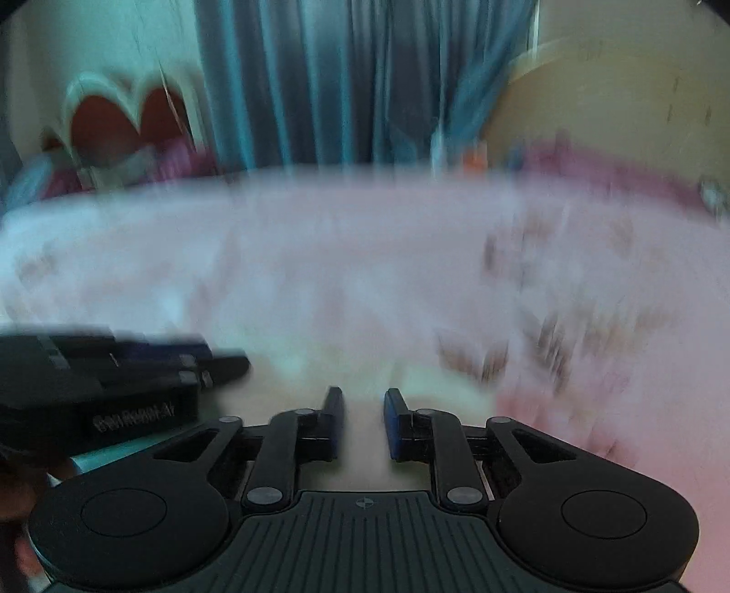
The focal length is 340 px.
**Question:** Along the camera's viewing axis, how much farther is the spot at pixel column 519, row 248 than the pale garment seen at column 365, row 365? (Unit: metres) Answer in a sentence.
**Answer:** How much farther the spot at pixel column 519, row 248 is than the pale garment seen at column 365, row 365 from the camera: 0.067 m.

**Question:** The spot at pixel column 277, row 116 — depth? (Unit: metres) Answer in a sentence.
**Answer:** From the lens, the spot at pixel column 277, row 116 is about 1.194 m away.

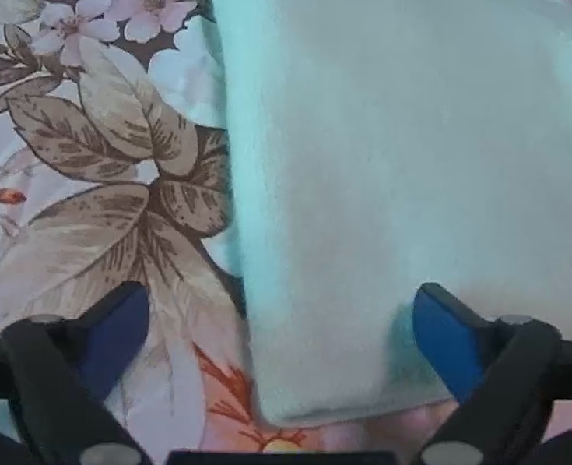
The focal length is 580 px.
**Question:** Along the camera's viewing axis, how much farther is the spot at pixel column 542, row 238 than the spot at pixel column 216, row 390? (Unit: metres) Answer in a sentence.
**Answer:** How much farther the spot at pixel column 542, row 238 is than the spot at pixel column 216, row 390 from the camera: 0.041 m.

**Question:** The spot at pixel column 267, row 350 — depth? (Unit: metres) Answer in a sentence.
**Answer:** From the lens, the spot at pixel column 267, row 350 is about 0.159 m away.

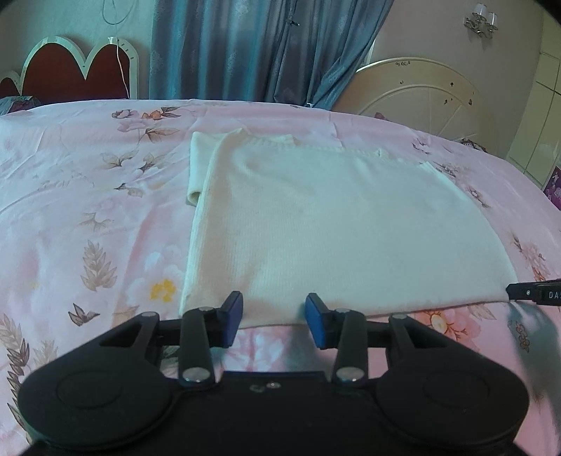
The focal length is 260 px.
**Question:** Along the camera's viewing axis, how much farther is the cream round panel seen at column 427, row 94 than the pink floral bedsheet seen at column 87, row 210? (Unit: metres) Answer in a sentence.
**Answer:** How much farther the cream round panel seen at column 427, row 94 is than the pink floral bedsheet seen at column 87, row 210 from the camera: 1.240 m.

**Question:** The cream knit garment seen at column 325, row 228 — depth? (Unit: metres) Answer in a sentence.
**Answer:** From the lens, the cream knit garment seen at column 325, row 228 is about 0.217 m away.

